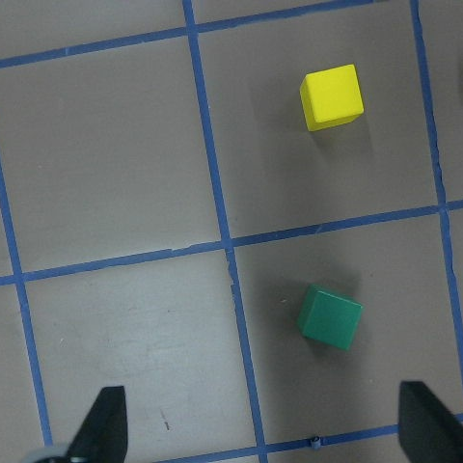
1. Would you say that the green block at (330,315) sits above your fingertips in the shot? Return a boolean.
true
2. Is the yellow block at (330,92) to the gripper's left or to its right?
right
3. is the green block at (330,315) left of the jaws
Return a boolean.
false
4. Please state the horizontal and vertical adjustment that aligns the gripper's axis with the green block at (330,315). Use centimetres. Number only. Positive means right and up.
9.2, -5.8
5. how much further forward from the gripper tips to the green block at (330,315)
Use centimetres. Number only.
28.5
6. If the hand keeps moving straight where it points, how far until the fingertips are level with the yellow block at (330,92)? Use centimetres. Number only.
30.3
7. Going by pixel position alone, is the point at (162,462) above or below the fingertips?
below
